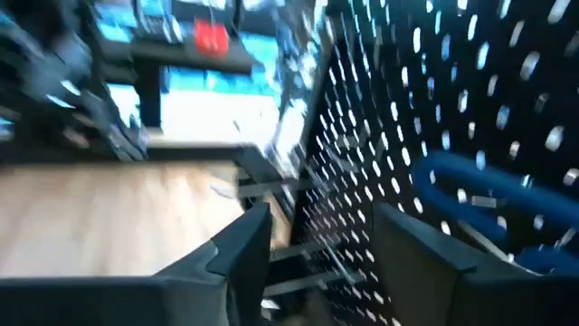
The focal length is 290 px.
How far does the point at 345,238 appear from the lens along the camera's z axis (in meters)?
0.299

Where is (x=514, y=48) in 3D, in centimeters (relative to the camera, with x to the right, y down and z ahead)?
(10.8, -5.7, 14.4)

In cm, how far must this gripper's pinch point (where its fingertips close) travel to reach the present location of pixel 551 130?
11.3

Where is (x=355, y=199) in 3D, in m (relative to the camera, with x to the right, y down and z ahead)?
(0.057, 0.033, 0.278)

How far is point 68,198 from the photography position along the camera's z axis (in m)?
0.546

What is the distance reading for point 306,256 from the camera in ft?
1.208

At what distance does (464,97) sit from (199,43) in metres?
0.995

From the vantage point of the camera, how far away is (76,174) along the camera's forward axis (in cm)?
61.4

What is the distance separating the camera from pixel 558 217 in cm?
13.0

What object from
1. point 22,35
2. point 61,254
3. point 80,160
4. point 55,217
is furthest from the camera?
point 80,160

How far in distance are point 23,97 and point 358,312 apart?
15.53 inches

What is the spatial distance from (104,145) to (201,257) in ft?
2.371

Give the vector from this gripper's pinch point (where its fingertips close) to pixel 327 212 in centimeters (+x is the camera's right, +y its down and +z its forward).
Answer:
(2.5, 3.5, 21.8)

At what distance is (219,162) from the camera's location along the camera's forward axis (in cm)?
77.3

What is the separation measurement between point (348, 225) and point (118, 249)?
15.44 inches

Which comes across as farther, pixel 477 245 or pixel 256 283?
pixel 477 245

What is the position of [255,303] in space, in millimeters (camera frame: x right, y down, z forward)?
(-11, 38, 80)

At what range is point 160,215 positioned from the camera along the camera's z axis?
559 mm

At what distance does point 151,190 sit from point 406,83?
1.866ft

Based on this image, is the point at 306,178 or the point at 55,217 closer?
the point at 306,178

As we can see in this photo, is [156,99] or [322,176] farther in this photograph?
[156,99]

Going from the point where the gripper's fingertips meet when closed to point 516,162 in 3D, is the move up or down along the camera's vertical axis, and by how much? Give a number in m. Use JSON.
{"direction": "up", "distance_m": 0.019}

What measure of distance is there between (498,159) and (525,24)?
6.6 centimetres

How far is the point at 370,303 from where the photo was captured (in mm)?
266

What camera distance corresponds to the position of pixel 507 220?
0.150 meters

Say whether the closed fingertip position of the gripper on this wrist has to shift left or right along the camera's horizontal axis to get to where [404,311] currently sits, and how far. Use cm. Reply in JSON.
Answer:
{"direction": "right", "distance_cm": 1.9}

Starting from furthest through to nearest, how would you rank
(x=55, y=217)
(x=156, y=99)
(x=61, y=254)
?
(x=156, y=99) → (x=55, y=217) → (x=61, y=254)
